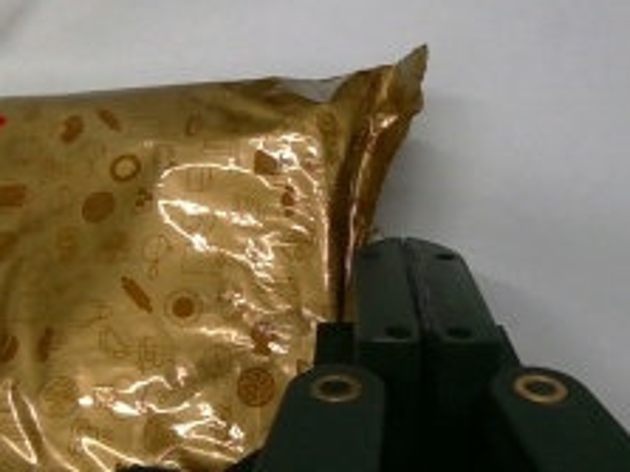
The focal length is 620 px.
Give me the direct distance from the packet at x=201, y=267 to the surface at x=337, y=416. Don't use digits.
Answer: four centimetres
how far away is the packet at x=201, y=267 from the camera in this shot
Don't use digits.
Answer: ten centimetres
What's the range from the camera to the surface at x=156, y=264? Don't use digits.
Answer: twelve centimetres
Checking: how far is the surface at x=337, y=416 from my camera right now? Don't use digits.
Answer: seven centimetres
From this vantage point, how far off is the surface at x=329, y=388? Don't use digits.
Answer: seven centimetres
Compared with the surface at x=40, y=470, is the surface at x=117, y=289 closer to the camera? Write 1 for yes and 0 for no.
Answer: 0
